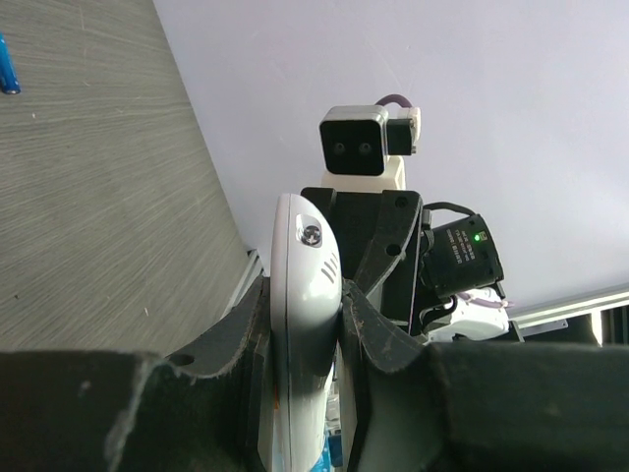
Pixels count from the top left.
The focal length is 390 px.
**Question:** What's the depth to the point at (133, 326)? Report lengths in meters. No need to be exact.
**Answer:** approximately 0.35 meters

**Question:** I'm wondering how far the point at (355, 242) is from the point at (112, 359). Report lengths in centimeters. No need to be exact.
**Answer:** approximately 20 centimeters

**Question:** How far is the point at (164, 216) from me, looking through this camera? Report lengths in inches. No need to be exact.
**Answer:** approximately 18 inches

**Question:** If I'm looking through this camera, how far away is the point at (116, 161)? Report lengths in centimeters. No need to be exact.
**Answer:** approximately 39 centimeters

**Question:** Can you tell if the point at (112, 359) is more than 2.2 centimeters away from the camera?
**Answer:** yep

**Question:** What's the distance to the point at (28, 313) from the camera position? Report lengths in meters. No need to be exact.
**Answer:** approximately 0.25 meters

